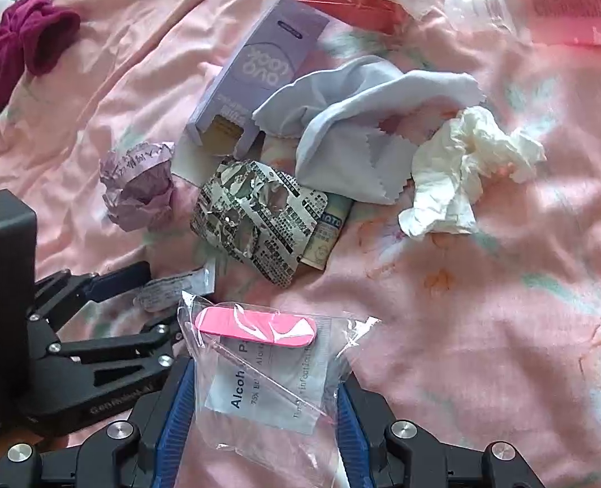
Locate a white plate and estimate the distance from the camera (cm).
I can't answer that: there isn't a white plate in the photo.
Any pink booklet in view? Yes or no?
no
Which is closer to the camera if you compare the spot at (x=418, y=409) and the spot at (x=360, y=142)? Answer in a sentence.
Comparing the spot at (x=418, y=409) with the spot at (x=360, y=142), the nearer to the camera is the spot at (x=418, y=409).
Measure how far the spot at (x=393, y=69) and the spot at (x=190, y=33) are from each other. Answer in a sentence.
Between the spot at (x=393, y=69) and the spot at (x=190, y=33), the distance is 23.6 cm.
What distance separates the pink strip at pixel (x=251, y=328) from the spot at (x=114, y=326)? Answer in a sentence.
The direct distance between the pink strip at pixel (x=251, y=328) and the spot at (x=114, y=326) works out to 18.3 cm.
